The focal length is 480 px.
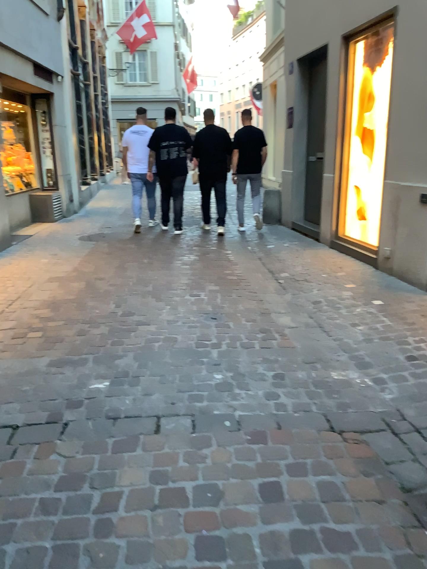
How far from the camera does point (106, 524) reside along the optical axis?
1610mm

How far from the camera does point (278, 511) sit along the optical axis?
5.45 ft

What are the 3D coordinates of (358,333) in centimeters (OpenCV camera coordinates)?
(99, 37, 322)

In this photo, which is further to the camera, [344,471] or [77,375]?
[77,375]

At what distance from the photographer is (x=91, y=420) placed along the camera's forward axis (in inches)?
88.7

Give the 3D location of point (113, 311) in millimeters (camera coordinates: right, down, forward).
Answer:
(-786, 261, 3770)

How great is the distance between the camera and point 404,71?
4.04 m

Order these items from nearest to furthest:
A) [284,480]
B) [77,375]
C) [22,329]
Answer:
[284,480], [77,375], [22,329]

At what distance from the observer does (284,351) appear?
3012mm

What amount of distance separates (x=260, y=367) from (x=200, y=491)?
44.4 inches

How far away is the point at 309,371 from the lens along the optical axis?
273 centimetres

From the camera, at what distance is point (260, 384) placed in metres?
2.59

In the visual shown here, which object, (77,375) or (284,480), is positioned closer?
(284,480)

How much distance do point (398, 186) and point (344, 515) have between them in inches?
129

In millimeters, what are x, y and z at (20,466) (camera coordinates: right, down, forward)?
(-783, 767, 1933)

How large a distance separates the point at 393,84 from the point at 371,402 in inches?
119

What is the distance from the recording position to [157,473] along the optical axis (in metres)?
1.86

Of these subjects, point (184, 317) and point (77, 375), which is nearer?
point (77, 375)

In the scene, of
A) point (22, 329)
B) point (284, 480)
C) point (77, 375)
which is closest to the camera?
point (284, 480)

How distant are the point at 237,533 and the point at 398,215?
3.40 m

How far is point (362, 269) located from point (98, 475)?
363cm

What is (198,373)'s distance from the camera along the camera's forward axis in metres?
2.72

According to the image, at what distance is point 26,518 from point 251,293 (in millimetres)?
2814
